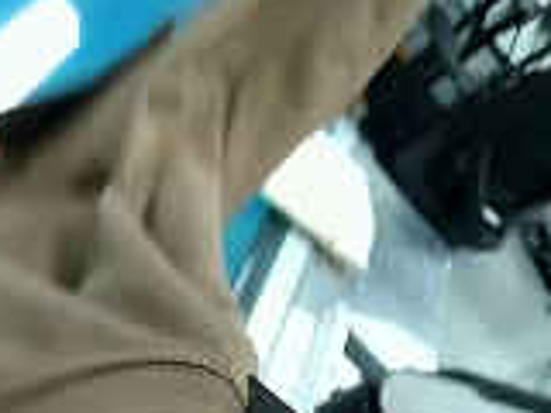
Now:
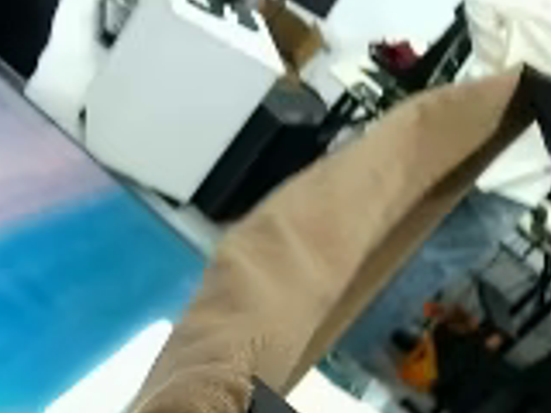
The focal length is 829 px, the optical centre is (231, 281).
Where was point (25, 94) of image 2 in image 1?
out of view
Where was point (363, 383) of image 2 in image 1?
[332, 119]
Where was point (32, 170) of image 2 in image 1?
out of view
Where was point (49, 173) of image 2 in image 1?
out of view
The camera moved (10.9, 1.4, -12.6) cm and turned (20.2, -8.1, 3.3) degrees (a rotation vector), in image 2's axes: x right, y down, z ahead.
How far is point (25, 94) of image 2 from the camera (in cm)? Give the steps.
Same point in image 1: out of view, so can't triangulate
Depth ≈ 135.5 cm
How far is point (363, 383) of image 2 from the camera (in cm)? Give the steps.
Same point in image 1: (332, 119)
Lens distortion: small
Corrected for the turn = (332, 119) rotated by (-20.2, 8.1, -3.3) degrees = (453, 405)
Disparity in x = 453 − 363 = 90 px
Pixels from centre = 453 − 231 = 222 px
Depth = (focal length × move right − pixels from centre × move ahead) ÷ disparity = (829 × 10.9 − 222 × (-12.6)) ÷ 90 = (9036.1 − (-2797.2)) ÷ 90 = 11833.3 ÷ 90 = 131.5 cm
